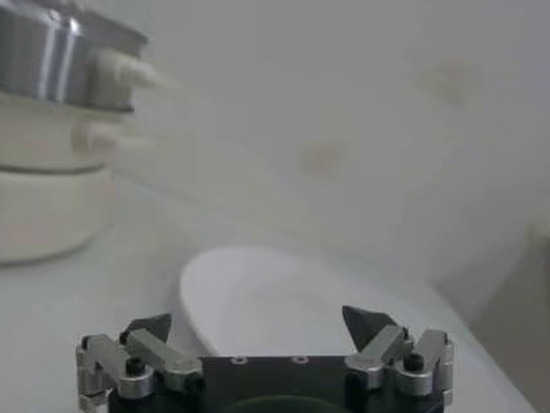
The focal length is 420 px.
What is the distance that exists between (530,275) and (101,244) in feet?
2.273

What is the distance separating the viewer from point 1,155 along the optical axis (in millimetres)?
309

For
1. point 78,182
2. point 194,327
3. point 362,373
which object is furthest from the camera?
point 78,182

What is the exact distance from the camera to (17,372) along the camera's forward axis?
0.820 feet

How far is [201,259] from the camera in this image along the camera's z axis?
0.442 meters

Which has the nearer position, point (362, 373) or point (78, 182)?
point (362, 373)

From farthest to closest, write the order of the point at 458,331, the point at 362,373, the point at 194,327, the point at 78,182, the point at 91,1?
the point at 91,1
the point at 458,331
the point at 78,182
the point at 194,327
the point at 362,373

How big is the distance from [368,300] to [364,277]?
0.141 metres

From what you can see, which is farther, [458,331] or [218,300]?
[458,331]

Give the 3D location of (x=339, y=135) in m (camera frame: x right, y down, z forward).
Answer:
(0.102, -0.115, 0.703)

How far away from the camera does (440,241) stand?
73.7 cm

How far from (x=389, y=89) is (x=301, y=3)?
190 millimetres

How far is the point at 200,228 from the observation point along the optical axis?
0.613 m

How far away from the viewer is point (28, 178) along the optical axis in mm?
330

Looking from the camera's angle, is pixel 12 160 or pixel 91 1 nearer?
pixel 12 160

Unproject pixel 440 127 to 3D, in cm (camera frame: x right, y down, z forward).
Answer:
(26.1, -12.5, 69.9)

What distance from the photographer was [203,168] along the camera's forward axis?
717 millimetres

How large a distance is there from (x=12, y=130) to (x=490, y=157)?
2.218 ft

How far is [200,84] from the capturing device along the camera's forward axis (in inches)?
27.27

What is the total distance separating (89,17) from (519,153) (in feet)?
2.166

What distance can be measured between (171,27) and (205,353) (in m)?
0.549

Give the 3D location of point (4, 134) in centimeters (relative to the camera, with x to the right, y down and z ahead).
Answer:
(-20.3, -5.5, 30.1)

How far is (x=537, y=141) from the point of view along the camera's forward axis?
0.702 metres
